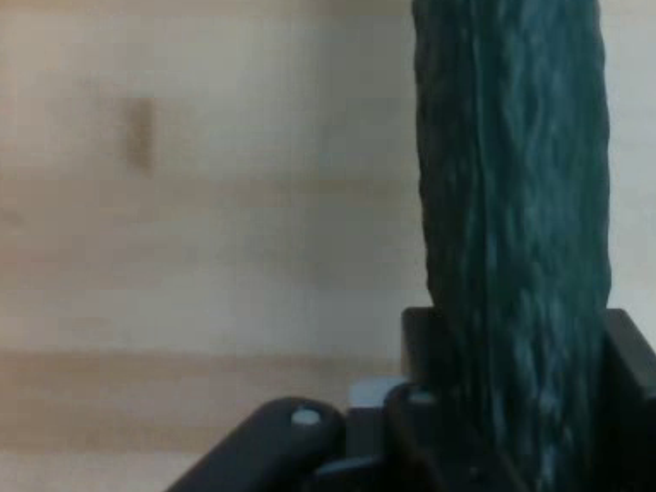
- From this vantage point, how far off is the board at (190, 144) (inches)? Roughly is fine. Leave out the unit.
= 11
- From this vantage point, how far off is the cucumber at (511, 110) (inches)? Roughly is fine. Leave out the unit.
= 6
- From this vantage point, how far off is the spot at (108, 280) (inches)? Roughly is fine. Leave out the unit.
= 11
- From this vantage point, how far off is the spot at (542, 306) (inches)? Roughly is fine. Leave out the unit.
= 6
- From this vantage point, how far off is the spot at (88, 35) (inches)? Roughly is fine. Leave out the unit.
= 11
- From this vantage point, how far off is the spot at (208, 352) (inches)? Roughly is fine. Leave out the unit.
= 10
